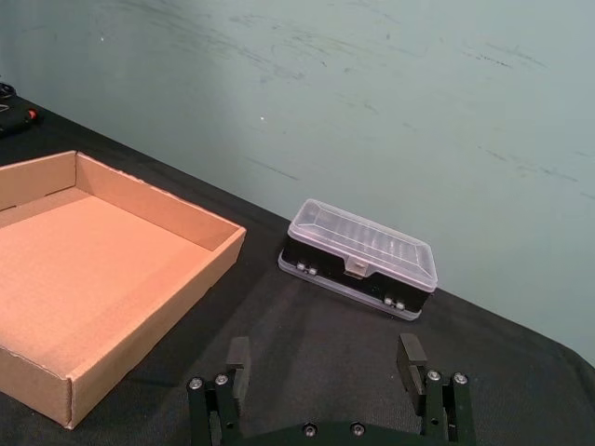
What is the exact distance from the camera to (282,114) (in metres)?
0.71

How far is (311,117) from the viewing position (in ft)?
2.26

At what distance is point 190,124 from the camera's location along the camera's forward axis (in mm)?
784

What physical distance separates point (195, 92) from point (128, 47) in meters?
0.18

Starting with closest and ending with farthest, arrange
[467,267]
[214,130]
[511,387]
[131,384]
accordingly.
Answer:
[131,384], [511,387], [467,267], [214,130]

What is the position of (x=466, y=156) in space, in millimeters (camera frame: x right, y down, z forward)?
(289, -113, 623)

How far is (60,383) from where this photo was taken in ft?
0.57

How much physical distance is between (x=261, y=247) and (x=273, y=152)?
1.239 feet

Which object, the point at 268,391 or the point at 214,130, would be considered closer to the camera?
the point at 268,391

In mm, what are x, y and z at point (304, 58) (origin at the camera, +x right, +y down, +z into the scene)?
(12, -296, 656)

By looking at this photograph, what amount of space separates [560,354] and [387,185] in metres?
0.38

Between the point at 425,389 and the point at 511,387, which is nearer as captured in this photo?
the point at 425,389

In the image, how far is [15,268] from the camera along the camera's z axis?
0.884 feet

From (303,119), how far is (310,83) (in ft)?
0.22

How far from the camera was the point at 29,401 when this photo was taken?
19.3 centimetres

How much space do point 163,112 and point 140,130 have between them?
8.6cm

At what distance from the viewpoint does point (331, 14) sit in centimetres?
61.5

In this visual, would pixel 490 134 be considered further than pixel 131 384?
Yes

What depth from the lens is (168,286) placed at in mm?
305

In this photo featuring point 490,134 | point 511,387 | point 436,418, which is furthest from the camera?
point 490,134

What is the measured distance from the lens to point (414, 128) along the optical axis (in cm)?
63.5

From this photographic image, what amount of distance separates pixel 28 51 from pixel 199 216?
845mm

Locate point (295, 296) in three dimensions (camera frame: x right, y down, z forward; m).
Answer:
(-0.002, 0.070, 0.350)
